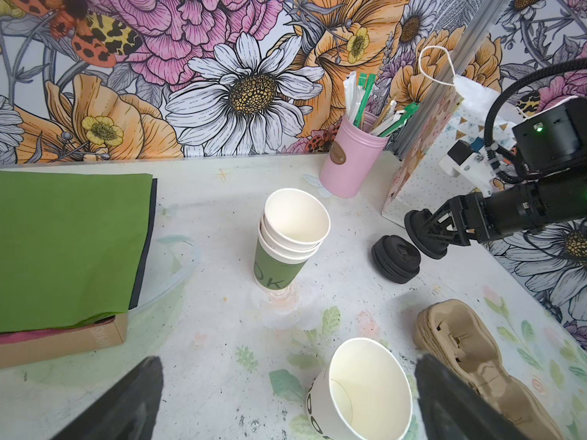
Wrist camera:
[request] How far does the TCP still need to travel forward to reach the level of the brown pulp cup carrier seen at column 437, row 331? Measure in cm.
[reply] 20.6 cm
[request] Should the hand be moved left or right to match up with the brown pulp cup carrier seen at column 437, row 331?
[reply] right
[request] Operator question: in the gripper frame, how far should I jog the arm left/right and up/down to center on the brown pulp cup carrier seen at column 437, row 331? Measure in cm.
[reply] right 21.5 cm, down 21.0 cm
